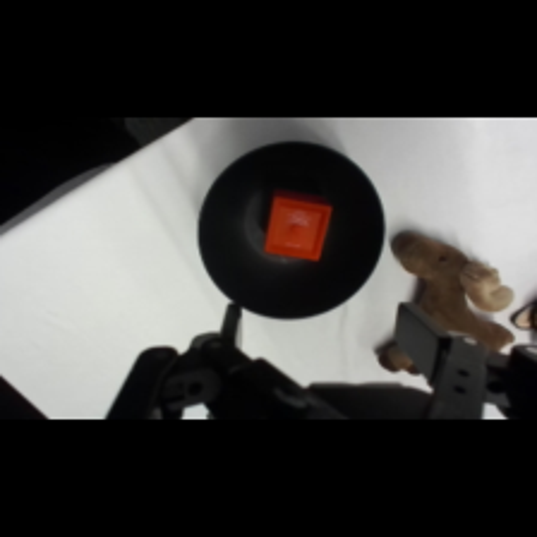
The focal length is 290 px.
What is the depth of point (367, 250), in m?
0.28
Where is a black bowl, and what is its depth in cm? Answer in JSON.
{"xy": [236, 214], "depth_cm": 31.7}
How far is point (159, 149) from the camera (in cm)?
30.3
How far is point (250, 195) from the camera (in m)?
0.31
